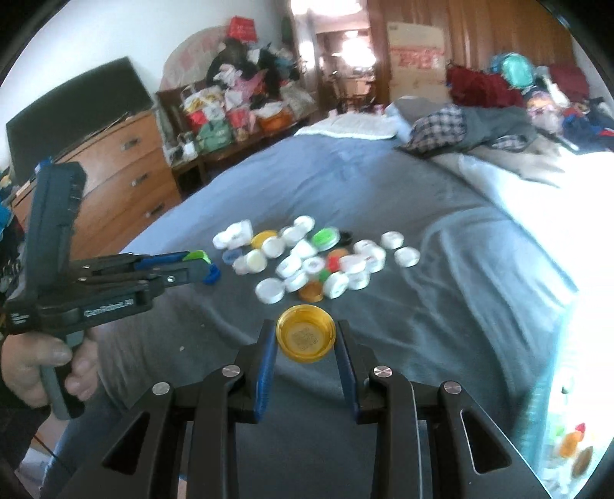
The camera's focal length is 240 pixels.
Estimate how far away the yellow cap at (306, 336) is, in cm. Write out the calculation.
Real span: about 2.8 cm
Edges: (306, 304), (306, 363)
Span in the image = 363 - 304 = 59 px
Distance from the camera = focal length * real span / span in the image = 240 * 2.8 / 59 = 11.4 cm
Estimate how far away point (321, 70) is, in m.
2.090
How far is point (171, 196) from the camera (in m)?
1.050
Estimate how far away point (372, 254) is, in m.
0.300
